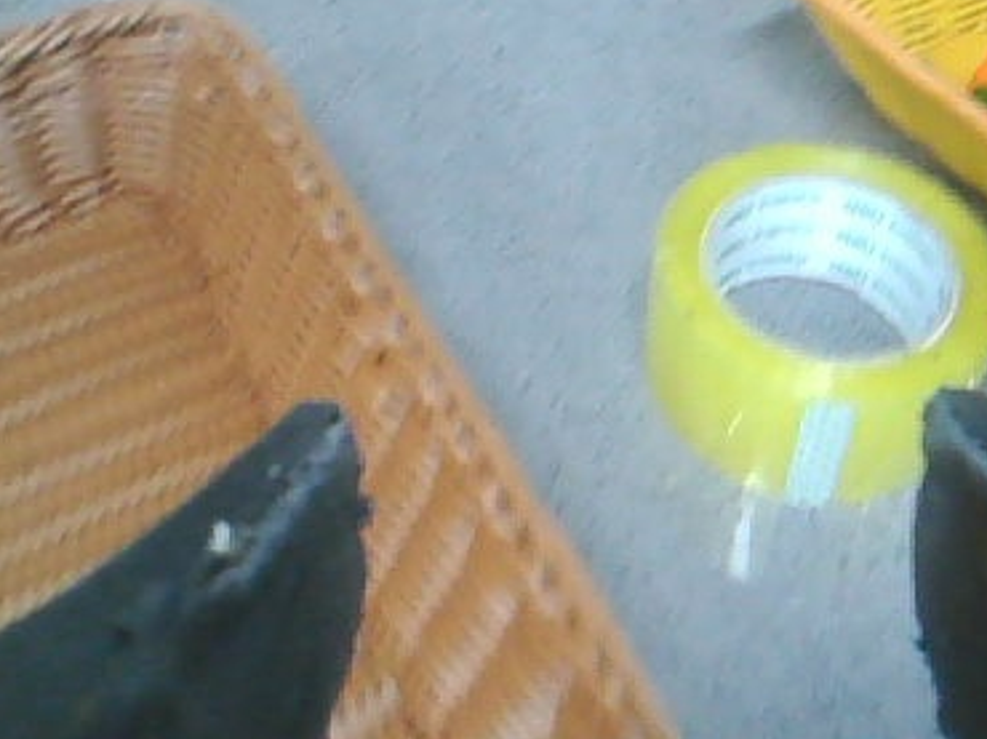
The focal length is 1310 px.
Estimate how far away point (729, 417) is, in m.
0.395
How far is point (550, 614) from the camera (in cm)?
29.8
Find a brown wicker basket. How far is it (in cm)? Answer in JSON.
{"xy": [81, 254], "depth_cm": 43.0}
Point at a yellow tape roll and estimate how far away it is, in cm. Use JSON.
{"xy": [809, 428], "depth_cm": 38.2}
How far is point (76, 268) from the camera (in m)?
0.425
